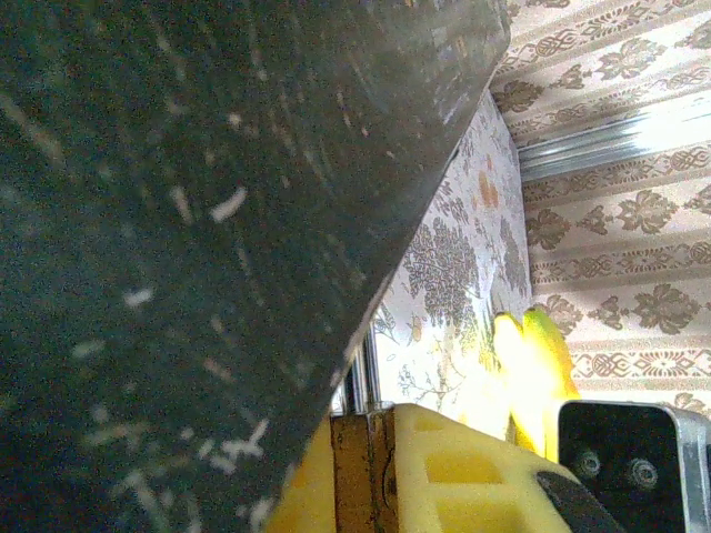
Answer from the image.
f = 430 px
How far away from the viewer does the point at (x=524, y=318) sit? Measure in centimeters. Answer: roughly 37.4 cm
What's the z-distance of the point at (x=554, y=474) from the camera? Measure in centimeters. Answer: roughly 6.3 cm
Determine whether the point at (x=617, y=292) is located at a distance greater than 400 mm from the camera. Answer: yes
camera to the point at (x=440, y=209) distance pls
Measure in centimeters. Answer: roughly 32.7 cm
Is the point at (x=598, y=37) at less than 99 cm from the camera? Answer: yes
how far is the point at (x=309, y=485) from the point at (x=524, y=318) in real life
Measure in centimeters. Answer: roughly 34.7 cm
